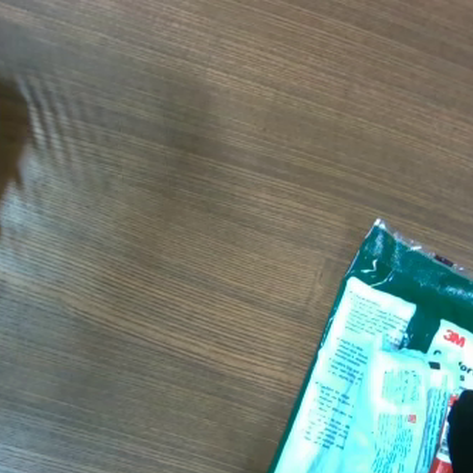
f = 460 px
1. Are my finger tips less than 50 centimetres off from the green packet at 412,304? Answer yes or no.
Yes
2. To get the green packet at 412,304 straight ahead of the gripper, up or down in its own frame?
Down
